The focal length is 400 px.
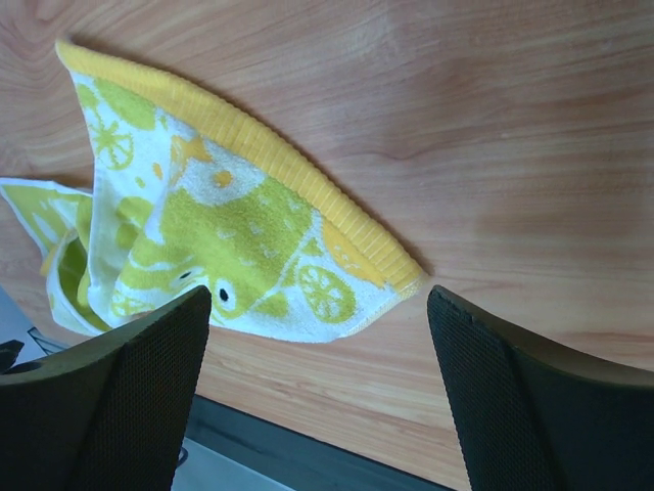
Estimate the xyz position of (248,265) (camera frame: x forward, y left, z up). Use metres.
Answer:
(0.224, 0.042, -0.012)

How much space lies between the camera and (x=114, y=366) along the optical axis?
0.266 ft

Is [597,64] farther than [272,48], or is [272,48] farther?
[272,48]

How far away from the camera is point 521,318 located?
0.168 meters

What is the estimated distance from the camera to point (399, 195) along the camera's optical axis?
16.6cm

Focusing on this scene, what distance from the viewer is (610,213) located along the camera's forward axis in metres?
0.128

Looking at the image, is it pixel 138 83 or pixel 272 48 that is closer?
pixel 272 48

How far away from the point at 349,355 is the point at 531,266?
5.15 inches

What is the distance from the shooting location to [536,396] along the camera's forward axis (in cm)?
7.5

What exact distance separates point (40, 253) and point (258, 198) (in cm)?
38.9

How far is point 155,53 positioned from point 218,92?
39 mm

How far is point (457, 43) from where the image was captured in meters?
0.124

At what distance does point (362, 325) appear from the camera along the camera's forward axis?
21.7cm

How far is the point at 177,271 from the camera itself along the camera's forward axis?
0.252m

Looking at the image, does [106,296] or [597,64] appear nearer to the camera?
[597,64]

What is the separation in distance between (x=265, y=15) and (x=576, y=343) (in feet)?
0.593

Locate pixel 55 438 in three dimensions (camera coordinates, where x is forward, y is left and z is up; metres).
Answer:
(0.063, 0.043, -0.032)
